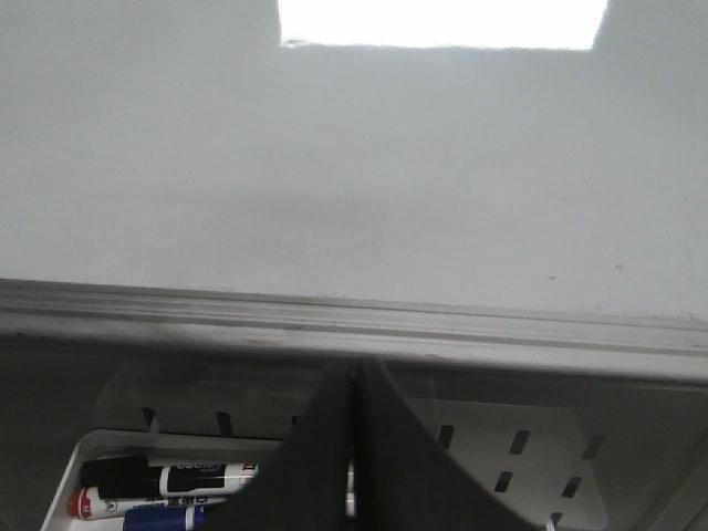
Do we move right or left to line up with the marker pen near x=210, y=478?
left
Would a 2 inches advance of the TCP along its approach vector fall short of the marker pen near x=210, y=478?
yes
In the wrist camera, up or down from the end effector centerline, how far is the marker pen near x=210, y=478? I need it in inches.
5.3 inches down
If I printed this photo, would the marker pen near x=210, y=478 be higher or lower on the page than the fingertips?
lower
